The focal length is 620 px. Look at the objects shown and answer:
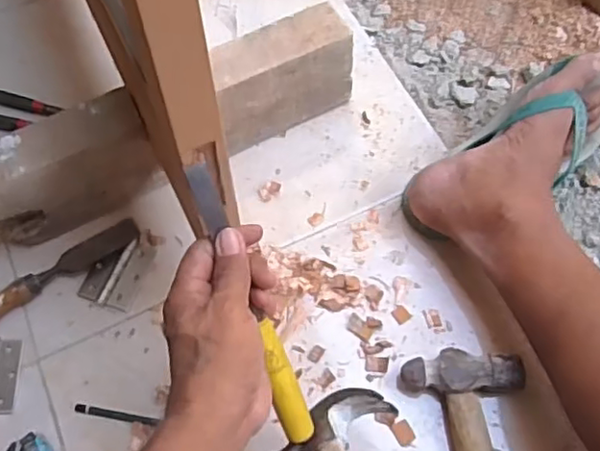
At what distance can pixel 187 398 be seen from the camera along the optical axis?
1.245 feet

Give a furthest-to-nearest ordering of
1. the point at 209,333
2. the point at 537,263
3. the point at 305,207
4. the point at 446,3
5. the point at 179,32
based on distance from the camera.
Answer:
the point at 446,3 → the point at 305,207 → the point at 537,263 → the point at 209,333 → the point at 179,32

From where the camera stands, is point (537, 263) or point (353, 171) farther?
point (353, 171)

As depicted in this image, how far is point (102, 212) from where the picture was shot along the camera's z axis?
2.318ft

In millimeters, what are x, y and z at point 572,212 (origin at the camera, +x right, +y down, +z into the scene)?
(299, -14, 686)

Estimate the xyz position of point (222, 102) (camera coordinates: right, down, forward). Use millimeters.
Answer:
(-81, -128, 651)

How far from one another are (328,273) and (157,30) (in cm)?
37.2

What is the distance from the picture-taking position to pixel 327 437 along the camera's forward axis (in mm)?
494

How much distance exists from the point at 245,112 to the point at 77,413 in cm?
34.7

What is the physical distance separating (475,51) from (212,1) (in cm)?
35.5

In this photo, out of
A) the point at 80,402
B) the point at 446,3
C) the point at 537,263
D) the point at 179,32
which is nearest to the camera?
the point at 179,32

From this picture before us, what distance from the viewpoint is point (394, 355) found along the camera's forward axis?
0.621 meters

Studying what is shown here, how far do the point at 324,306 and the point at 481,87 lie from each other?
347 millimetres

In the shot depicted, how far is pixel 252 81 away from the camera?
0.646 m

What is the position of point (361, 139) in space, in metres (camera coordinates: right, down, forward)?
(0.072, -0.100, 0.733)

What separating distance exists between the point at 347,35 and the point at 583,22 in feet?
1.136

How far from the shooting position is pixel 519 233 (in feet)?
1.886

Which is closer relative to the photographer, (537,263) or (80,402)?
(537,263)

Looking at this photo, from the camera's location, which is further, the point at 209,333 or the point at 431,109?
the point at 431,109

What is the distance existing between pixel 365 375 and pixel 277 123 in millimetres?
302

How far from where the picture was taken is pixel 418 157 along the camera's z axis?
719mm

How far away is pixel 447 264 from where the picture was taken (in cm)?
66.9

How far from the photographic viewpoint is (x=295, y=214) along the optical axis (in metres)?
0.693
